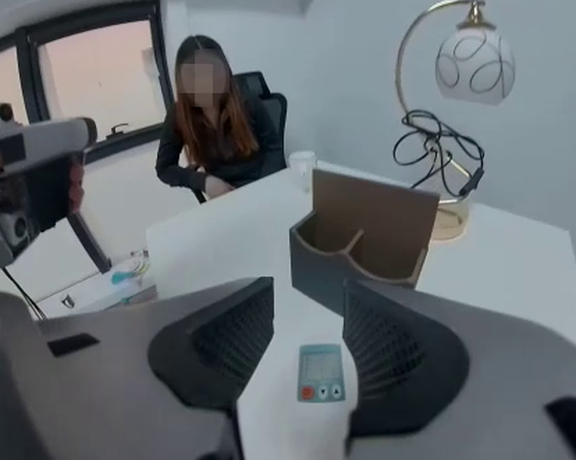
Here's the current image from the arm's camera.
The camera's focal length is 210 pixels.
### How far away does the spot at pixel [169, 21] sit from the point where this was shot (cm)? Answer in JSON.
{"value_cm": 70.2}

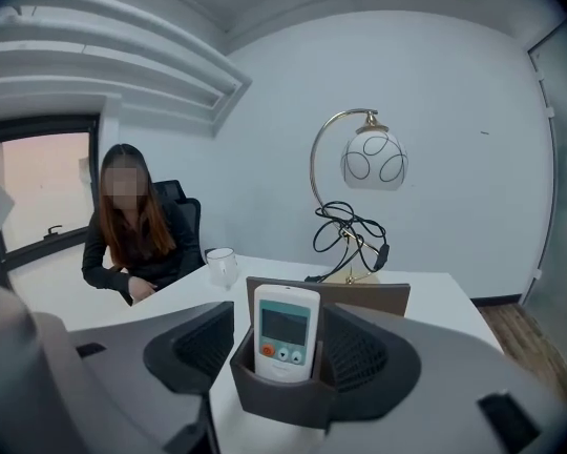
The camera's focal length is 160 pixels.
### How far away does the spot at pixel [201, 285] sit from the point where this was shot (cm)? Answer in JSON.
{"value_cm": 42.0}

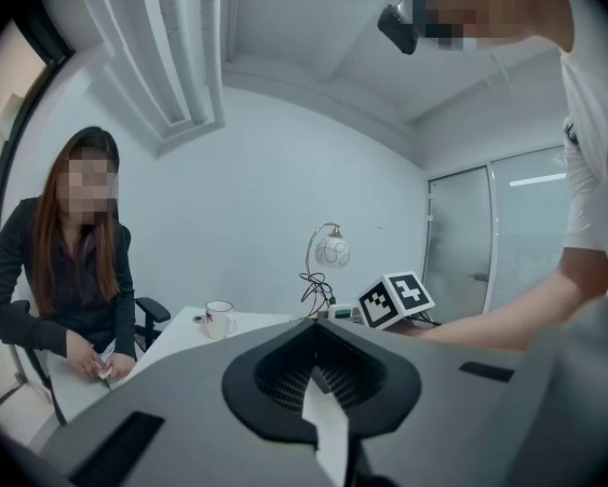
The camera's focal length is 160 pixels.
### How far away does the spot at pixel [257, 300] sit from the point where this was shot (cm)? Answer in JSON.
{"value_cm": 132.0}

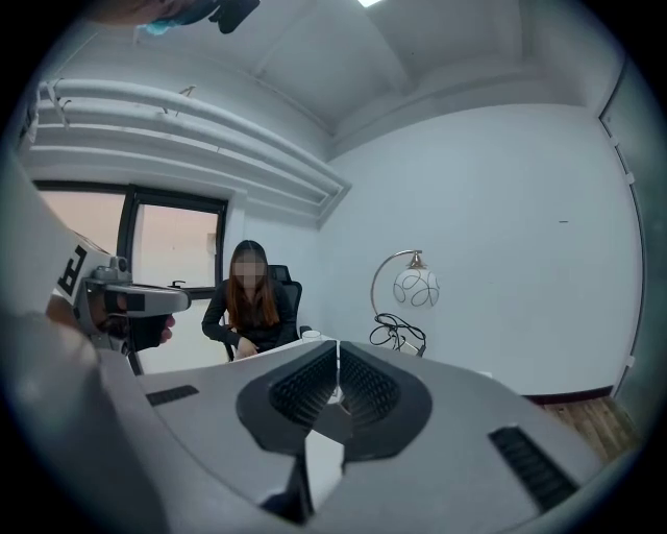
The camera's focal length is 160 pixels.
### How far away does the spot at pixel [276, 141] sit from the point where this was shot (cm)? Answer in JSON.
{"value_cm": 91.2}

